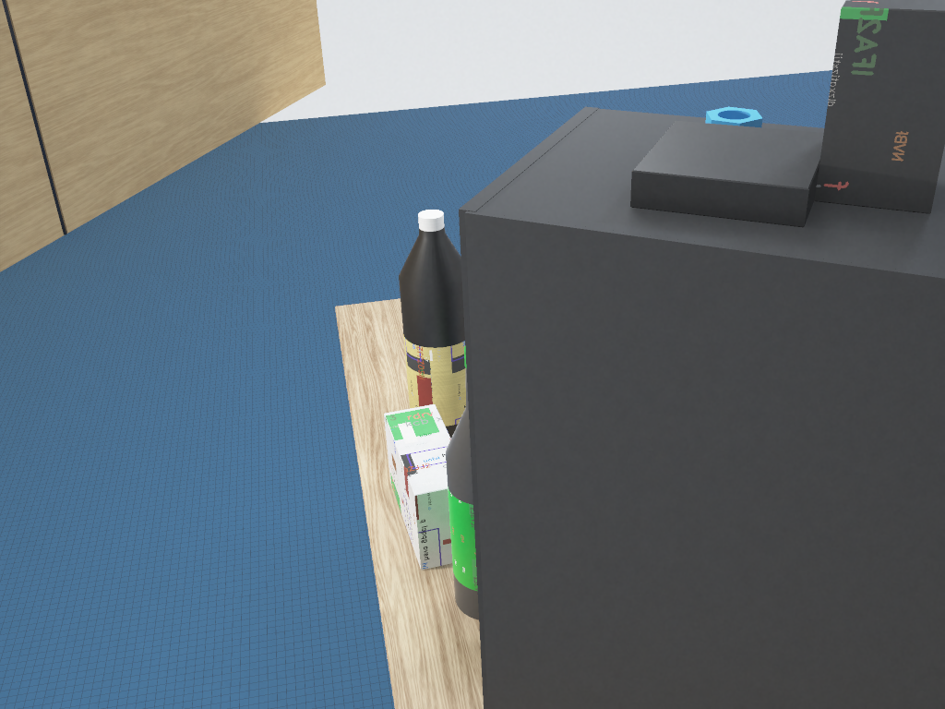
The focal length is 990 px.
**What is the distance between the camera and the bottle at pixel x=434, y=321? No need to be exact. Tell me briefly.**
The bottle at pixel x=434, y=321 has a depth from the camera of 1.19 metres.

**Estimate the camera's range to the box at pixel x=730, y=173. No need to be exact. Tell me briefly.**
Looking through the camera, the box at pixel x=730, y=173 is about 0.63 metres away.

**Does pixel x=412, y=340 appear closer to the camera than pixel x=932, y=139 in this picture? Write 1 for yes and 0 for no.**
0

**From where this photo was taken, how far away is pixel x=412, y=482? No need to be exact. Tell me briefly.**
The depth of pixel x=412, y=482 is 1.06 metres.

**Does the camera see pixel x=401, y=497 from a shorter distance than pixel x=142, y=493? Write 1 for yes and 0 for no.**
1

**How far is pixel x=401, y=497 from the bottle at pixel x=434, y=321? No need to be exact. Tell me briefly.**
The bottle at pixel x=434, y=321 lies at a distance from pixel x=401, y=497 of about 0.21 metres.

